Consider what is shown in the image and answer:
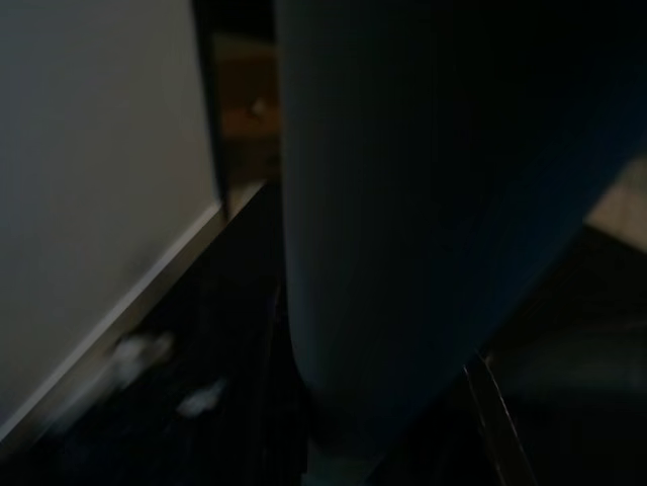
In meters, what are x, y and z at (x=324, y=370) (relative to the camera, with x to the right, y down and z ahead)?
(0.000, 0.020, 0.063)

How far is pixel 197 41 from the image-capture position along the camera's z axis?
0.595 m

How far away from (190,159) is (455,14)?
0.757m

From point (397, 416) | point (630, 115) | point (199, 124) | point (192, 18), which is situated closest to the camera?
point (630, 115)

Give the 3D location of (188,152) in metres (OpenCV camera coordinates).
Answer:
(-0.242, -0.159, 0.723)

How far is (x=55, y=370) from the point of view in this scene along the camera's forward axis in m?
0.676

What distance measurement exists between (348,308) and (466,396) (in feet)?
0.089

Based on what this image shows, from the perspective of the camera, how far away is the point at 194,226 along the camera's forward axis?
85.8 cm

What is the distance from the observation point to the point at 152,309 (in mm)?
845

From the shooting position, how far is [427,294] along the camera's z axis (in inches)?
2.10

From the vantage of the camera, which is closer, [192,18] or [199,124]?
[192,18]

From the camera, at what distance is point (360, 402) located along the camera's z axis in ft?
0.212

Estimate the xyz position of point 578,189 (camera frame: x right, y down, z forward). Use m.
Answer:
(0.026, -0.006, 0.043)

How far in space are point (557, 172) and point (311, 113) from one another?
0.027 m

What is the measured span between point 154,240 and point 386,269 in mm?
778

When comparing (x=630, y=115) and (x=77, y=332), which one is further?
(x=77, y=332)

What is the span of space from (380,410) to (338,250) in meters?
0.029

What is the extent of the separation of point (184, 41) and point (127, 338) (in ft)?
1.777

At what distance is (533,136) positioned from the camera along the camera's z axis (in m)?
0.041

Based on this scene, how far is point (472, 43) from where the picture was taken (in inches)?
1.50

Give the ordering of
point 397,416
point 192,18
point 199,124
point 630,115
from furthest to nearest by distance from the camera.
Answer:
point 199,124
point 192,18
point 397,416
point 630,115

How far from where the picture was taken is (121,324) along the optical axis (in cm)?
77.1

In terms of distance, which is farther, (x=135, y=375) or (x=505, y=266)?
(x=135, y=375)
